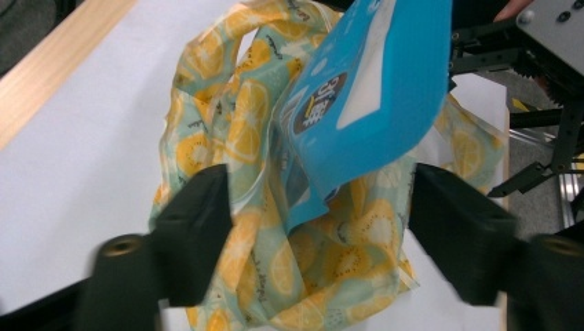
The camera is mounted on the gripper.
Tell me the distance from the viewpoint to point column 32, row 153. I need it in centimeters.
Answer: 27.3 cm
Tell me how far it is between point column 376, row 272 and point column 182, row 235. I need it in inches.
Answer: 5.6 in
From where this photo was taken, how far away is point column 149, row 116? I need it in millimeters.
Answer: 307 mm
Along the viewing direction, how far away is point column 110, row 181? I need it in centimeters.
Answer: 27.6 cm
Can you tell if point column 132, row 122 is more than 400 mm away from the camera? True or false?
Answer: false
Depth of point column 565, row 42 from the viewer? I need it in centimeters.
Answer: 21.2 cm
